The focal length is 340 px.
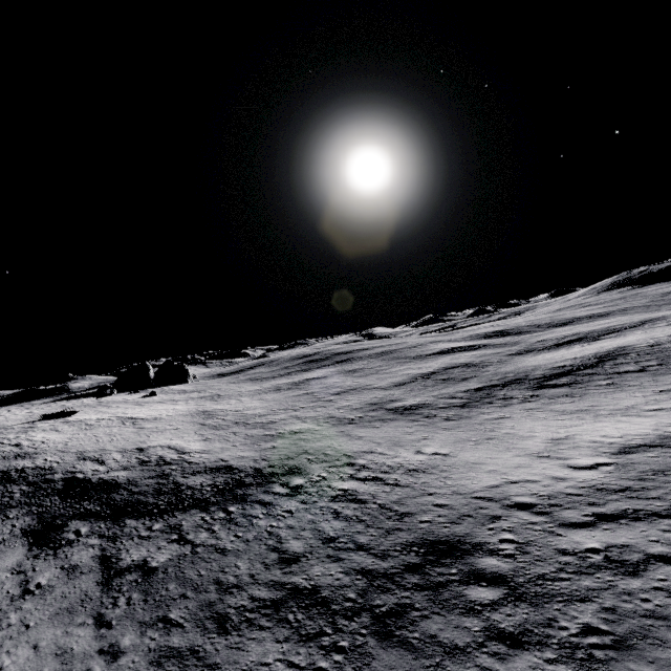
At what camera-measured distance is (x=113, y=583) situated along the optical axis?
1495 centimetres

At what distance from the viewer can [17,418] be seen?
4609cm

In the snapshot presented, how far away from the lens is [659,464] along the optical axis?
15.5m

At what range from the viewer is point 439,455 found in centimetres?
2167

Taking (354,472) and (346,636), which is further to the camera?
(354,472)

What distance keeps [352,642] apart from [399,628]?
1.49m

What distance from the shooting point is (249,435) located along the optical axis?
1302 inches

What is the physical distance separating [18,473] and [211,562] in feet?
71.9

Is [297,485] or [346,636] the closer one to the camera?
[346,636]

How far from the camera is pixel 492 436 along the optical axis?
2314cm

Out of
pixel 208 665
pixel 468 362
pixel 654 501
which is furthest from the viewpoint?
pixel 468 362

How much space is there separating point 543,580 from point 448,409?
21.5 meters

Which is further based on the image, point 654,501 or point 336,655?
point 654,501

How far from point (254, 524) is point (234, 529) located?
1033 millimetres

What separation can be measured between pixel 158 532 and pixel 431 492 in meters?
14.9

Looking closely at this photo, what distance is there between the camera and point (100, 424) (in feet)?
132

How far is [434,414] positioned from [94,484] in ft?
90.8

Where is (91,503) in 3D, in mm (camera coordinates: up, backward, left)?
(-11058, -22047, 16018)

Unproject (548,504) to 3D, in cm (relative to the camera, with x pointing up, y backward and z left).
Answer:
(-725, -1436, -913)

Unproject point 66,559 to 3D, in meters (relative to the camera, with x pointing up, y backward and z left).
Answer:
(-11.33, -16.98, 13.61)

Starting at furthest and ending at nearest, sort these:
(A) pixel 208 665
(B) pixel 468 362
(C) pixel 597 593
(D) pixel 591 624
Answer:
(B) pixel 468 362 → (A) pixel 208 665 → (C) pixel 597 593 → (D) pixel 591 624

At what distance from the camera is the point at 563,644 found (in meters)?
8.68

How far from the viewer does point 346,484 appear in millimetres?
20031
